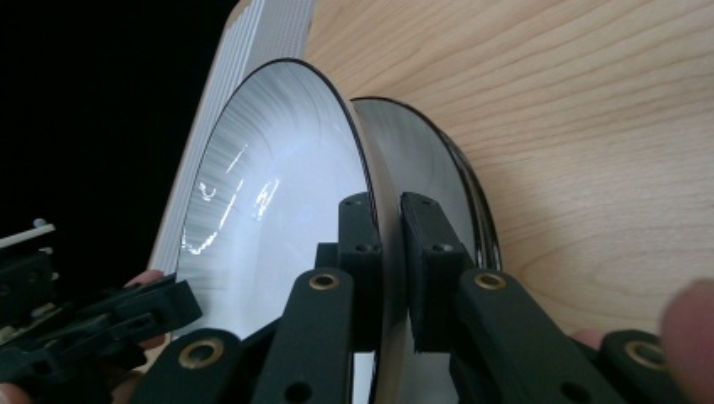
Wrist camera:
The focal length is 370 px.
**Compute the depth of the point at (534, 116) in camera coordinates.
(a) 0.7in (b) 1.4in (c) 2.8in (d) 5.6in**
d

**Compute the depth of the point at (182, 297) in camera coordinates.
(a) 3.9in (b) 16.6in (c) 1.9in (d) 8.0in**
d

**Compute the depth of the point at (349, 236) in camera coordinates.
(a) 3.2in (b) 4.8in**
a

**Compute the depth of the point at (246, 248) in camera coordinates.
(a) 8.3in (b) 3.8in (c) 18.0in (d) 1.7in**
a

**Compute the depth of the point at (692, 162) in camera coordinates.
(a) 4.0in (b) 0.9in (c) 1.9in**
a

